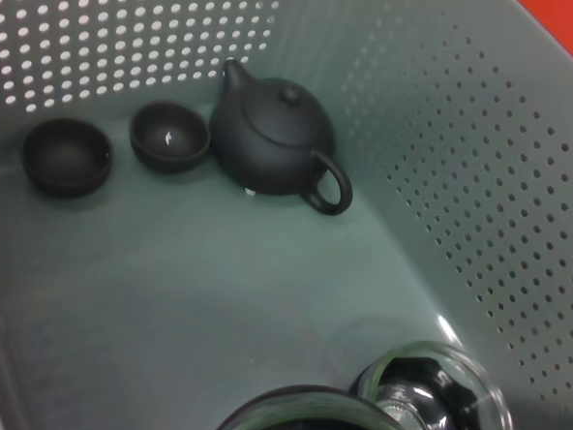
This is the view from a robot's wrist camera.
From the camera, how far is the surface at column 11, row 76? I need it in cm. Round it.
30 centimetres

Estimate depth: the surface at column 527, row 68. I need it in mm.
274 millimetres

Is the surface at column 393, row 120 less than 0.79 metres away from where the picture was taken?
yes

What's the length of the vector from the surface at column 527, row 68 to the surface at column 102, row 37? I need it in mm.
213 millimetres

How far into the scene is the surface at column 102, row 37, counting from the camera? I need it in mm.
309 millimetres

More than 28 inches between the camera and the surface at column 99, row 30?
no

